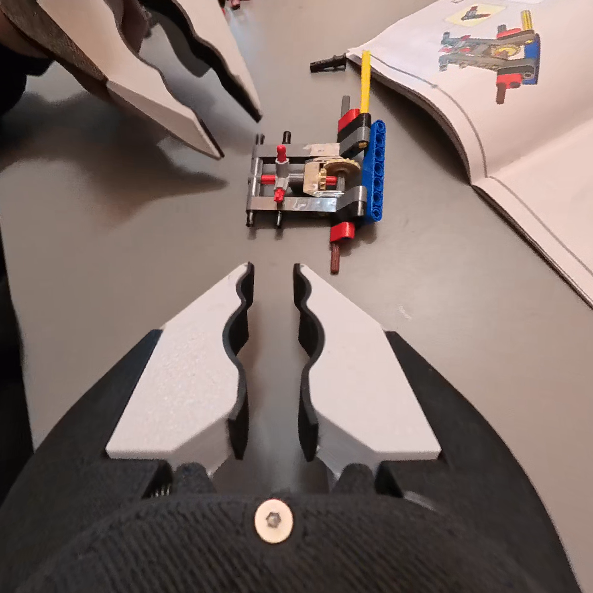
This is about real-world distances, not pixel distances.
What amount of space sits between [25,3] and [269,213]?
146 mm

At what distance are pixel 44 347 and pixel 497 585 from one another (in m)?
0.23

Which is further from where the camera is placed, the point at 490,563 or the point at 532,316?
the point at 532,316

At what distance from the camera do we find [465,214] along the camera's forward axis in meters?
0.17

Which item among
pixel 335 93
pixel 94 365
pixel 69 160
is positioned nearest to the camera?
pixel 94 365

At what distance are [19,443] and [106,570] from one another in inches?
7.19

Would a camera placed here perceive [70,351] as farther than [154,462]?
Yes

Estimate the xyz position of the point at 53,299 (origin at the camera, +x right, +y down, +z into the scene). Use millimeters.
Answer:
(-156, 2, 196)

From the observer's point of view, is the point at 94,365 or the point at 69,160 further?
the point at 69,160

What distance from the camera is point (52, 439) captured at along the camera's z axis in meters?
0.06

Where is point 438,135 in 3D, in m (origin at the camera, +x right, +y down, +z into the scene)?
(0.079, -0.091, 0.189)

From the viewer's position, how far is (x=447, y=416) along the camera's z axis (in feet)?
0.24

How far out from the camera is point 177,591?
0.04m

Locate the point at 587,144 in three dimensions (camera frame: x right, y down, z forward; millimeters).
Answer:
(141, -74, 170)

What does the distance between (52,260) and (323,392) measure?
0.22 meters

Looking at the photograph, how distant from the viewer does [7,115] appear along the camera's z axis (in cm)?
27.0

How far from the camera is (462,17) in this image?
20.0cm

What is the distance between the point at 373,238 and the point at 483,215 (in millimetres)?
54

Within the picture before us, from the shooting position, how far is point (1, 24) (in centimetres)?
17.7

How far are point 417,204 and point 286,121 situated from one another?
10.3cm

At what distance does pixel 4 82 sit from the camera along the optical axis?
220 millimetres

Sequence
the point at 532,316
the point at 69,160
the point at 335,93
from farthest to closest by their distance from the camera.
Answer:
the point at 69,160, the point at 335,93, the point at 532,316

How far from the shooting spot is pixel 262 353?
0.538 ft
